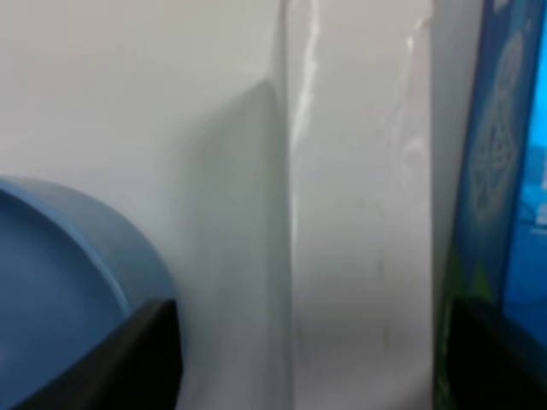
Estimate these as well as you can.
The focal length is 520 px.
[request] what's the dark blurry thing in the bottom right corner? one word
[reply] Gripper
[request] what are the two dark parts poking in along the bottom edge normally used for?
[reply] They're used to grasp and hold objects.
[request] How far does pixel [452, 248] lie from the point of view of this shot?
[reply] That's 16.7 cm.
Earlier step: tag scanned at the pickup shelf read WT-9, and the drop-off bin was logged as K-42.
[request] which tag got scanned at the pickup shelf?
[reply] The tag scanned at the pickup shelf was WT-9.
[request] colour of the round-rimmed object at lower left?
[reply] Muted blue
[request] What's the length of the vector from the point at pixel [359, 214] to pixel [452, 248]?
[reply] Around 8.3 cm, point to point.
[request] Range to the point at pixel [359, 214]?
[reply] It's about 9.5 cm away.
